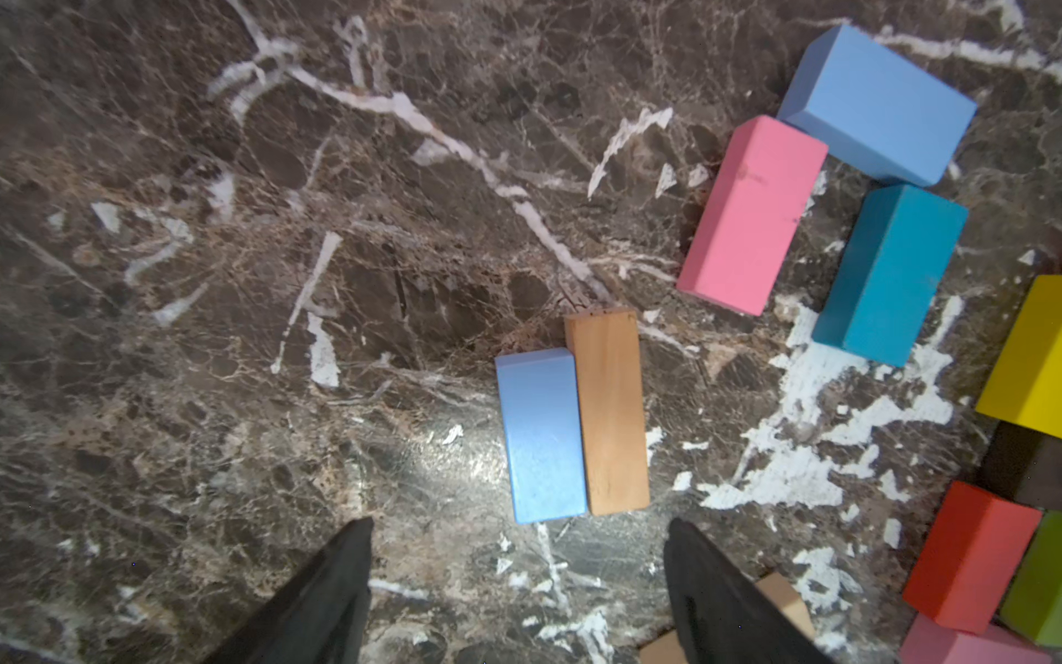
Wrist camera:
camera to the light blue block @ 890,120 distance pls
Give it in millimeters.

131mm

camera to the pink brick @ 772,162 distance pls
Give it in millimeters.

129mm

camera to the light blue brick @ 536,377 distance pls
Give it in millimeters.

136mm

camera to the tan wood block @ 603,333 distance pls
Give it in millimeters.

135mm

Does the tan wood block @ 603,333 measure less than 40mm from side to side? True or false?

True

How long is the light blue brick @ 536,377 from one end to the other? Give it in millimeters.

63mm

Tell me if the pink brick @ 772,162 would slide into a 60mm opening without touching the sides. True or false?

True

